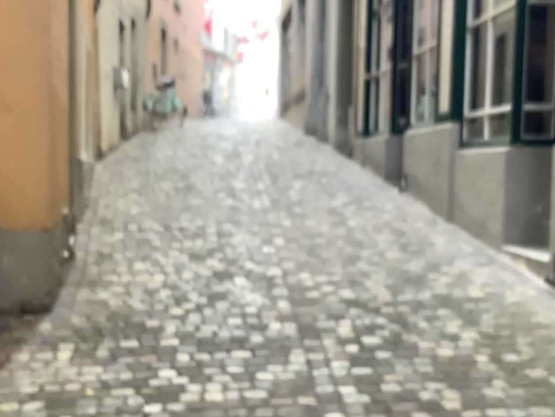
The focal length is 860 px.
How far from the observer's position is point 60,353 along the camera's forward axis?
160 inches

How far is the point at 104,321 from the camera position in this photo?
4556mm

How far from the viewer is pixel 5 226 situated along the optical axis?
465cm

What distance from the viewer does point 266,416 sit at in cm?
337

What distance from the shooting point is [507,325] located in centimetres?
447

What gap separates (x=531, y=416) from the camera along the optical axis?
339cm

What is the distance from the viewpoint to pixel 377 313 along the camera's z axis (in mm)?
4668
